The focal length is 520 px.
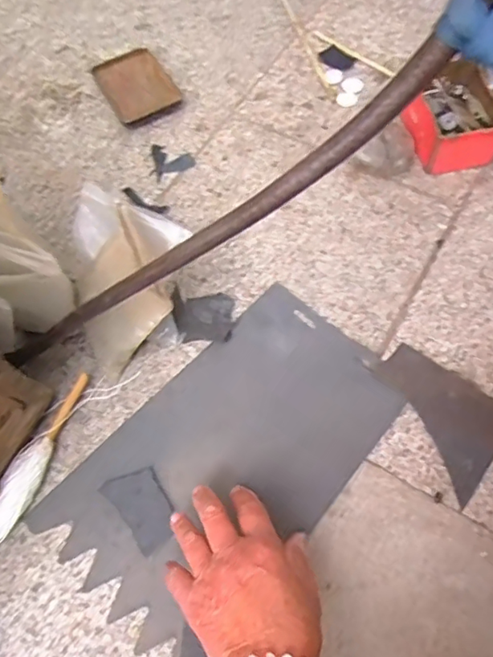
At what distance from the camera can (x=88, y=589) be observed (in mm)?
438

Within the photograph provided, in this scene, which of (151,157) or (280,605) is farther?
(151,157)

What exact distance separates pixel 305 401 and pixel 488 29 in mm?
346

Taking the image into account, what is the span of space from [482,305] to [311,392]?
0.634 feet

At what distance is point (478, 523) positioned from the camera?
428 mm

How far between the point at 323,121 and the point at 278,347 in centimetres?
30.5

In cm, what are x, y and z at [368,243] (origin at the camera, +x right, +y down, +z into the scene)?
(13.3, -9.2, 56.2)

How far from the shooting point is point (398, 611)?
1.329 ft

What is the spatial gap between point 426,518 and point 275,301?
244 millimetres

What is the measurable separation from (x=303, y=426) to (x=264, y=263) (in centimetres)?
18.2

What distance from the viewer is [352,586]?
41.5 cm

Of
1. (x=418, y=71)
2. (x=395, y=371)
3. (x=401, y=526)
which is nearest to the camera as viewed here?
(x=418, y=71)

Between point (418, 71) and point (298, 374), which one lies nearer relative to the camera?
point (418, 71)

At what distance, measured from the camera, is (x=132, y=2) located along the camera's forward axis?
742 mm

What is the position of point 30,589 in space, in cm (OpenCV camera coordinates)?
(-18.5, 22.2, 44.1)

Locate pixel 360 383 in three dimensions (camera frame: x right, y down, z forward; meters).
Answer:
(0.108, 0.052, 0.491)

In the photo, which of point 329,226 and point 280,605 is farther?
point 329,226

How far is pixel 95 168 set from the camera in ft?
2.025

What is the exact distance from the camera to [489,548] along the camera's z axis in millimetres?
418

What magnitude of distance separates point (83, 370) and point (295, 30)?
1.767 ft

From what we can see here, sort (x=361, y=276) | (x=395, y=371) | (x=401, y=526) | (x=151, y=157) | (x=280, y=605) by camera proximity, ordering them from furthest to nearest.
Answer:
1. (x=151, y=157)
2. (x=361, y=276)
3. (x=395, y=371)
4. (x=401, y=526)
5. (x=280, y=605)

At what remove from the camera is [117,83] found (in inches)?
26.30

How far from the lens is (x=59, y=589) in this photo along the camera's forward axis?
1.441ft
